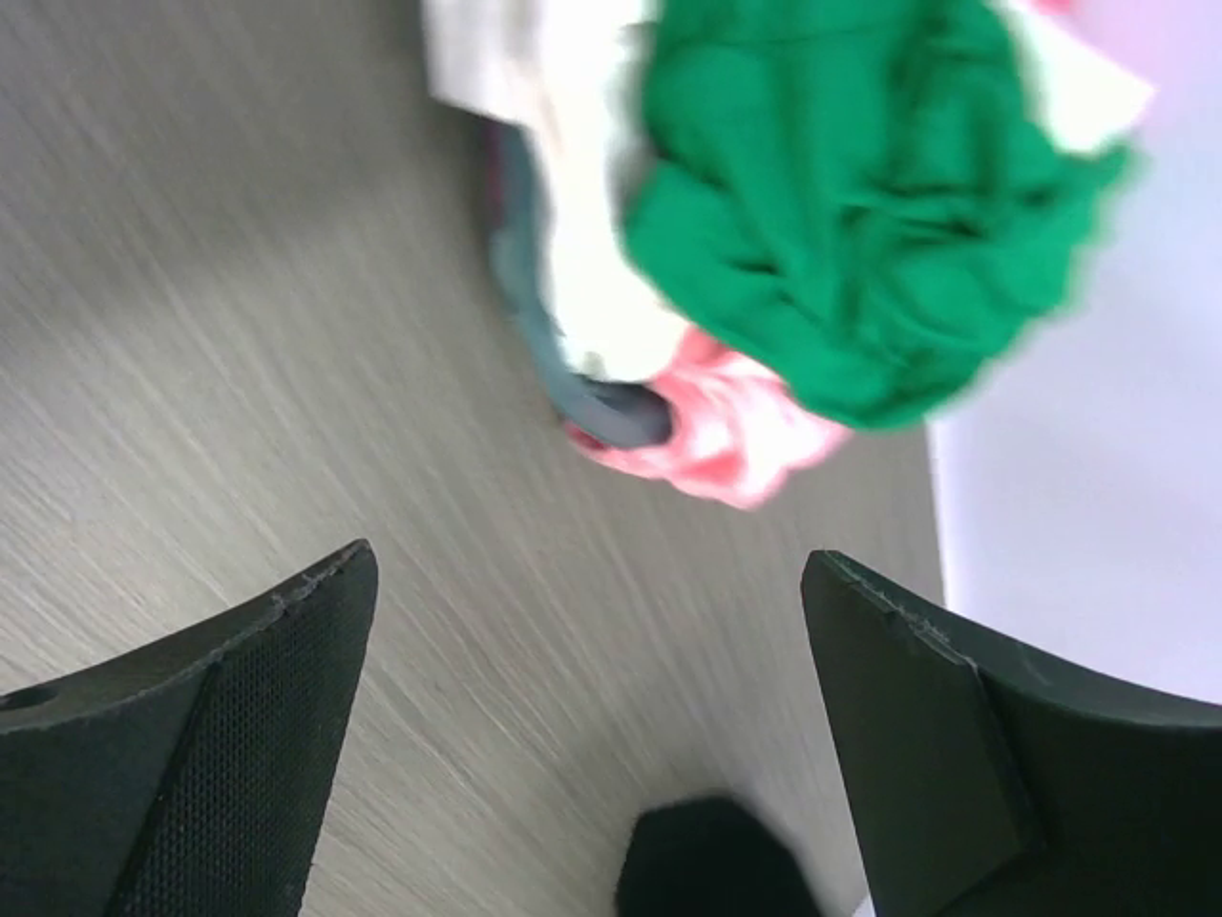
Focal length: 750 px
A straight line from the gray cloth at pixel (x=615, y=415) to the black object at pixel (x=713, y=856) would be 49.5 cm long.
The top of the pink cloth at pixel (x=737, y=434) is 9.9 cm above the floor.
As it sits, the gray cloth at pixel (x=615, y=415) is 8.6 cm tall.
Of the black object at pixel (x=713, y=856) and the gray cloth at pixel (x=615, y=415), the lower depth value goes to the gray cloth.
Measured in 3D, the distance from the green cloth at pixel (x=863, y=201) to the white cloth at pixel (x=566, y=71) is 16.0 cm.
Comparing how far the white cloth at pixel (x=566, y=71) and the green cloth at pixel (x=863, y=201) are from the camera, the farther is the green cloth.
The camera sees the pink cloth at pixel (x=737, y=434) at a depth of 35.2 cm.
